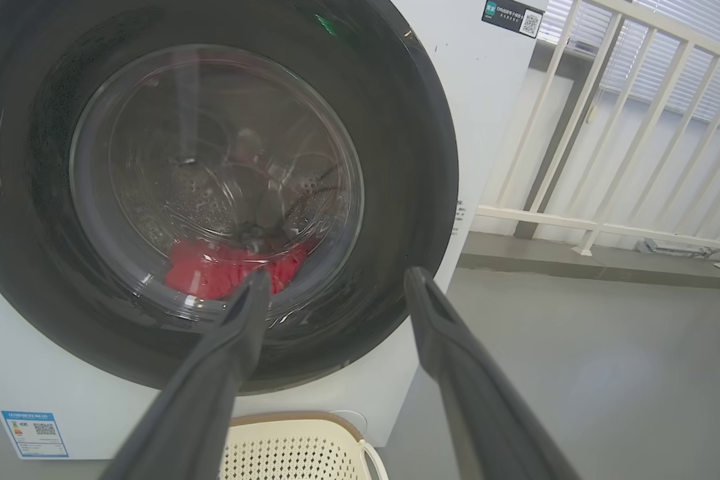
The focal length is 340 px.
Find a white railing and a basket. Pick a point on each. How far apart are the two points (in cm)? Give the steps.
White railing: pixel (707, 238), depth: about 167.4 cm
Basket: pixel (286, 446), depth: about 49.3 cm
Difference across the image: about 203.4 cm
Depth difference = 167.4 - 49.3 = 118.1 cm
Distance = sqrt(difference across the image^2 + depth difference^2) = sqrt(203.4^2 + 118.1^2) = 235.2 cm
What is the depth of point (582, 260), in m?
1.436
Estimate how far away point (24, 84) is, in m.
0.254
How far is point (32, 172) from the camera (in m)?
0.294
